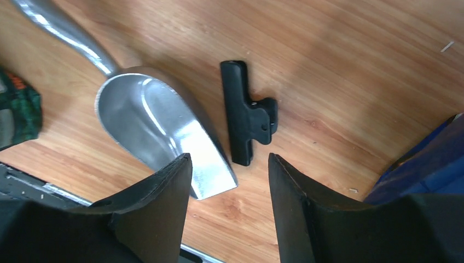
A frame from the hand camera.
Question: Under 0.05 m from my fingertips to the grey metal scoop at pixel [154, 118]?
Answer: no

Question: gripper has to go left to reach the green litter bag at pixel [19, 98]?
Answer: yes

Question: Moving forward 0.2 m along where it's aimed, does the hand stay short of the green litter bag?
Answer: no

